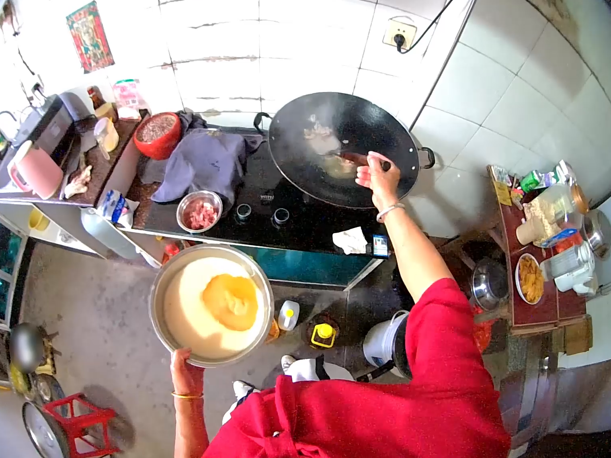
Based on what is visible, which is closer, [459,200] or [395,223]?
[395,223]

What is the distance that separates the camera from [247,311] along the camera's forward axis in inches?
18.39

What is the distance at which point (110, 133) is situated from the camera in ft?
2.200

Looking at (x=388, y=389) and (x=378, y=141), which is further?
(x=378, y=141)

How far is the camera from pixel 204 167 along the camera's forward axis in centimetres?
69.5

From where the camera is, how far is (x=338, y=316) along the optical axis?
1.260 m

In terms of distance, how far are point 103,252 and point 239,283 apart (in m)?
1.219

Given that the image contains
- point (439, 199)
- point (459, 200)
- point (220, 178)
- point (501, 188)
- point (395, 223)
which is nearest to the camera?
point (395, 223)

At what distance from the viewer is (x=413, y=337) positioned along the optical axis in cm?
30.1

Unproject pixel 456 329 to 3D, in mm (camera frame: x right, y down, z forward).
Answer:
(186, 122, 248)

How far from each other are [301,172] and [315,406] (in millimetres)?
591

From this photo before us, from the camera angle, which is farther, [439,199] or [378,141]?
[439,199]

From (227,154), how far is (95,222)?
0.811 m

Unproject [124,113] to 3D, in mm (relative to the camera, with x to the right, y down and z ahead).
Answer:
(-732, -477, 738)

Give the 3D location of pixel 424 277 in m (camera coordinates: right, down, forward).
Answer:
(0.193, 0.079, 0.369)

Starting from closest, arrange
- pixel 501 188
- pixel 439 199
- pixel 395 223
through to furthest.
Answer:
pixel 395 223 < pixel 501 188 < pixel 439 199

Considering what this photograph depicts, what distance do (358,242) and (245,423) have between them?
537mm

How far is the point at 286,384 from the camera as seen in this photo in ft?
1.006

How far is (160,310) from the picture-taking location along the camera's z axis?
402 millimetres

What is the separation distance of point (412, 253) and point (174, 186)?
666 mm

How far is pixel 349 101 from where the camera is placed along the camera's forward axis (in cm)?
66.4

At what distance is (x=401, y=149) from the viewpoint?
706mm

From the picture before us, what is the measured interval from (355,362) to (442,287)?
39.49 inches
